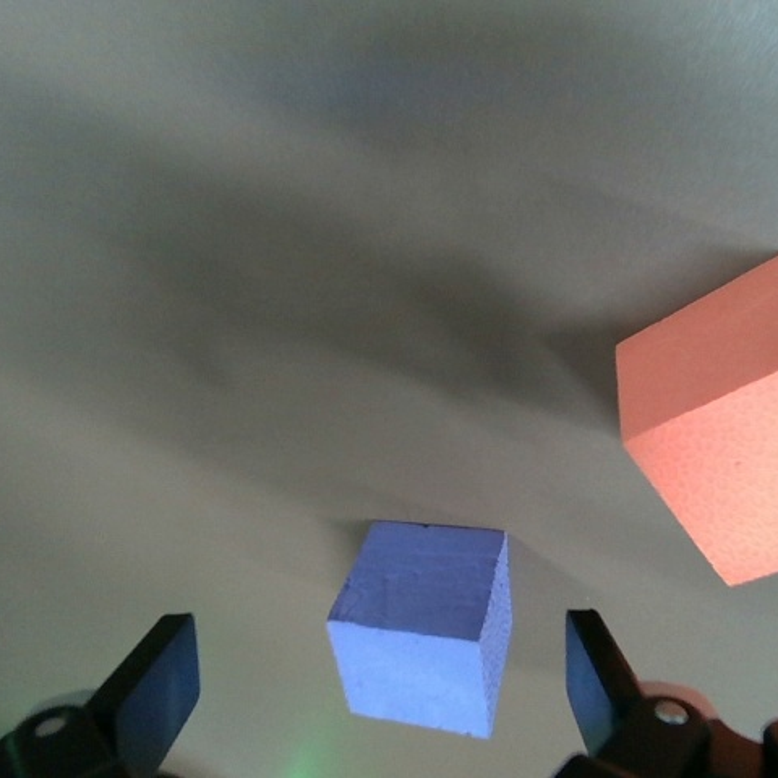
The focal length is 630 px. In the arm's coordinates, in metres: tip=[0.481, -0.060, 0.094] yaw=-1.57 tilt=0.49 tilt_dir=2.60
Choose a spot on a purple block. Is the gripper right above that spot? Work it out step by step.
Purple block: at (422, 650)
Spot straight below the gripper: (461, 421)
Gap right in the image ≈ -0.002 m
Gap up in the image ≈ -0.070 m
Image right, in the arm's axes = (cos(yaw), sin(yaw)) = (cos(-1.57), sin(-1.57)) = (0.001, -1.000)
Image up, in the arm's axes = (-sin(yaw), cos(yaw)) = (1.000, 0.001)
Move = gap right * image right + gap up * image up = -0.002 * (0.001, -1.000) + (-0.070) * (1.000, 0.001) = (-0.070, 0.002) m
New position = tip + move = (0.481, -0.060) + (-0.070, 0.002) = (0.411, -0.058) m
Distance to move = sqrt((-0.070)^2 + 0.002^2) = 0.070 m
Lined up (within 0.02 m)? 0.070 >= 0.02, so no
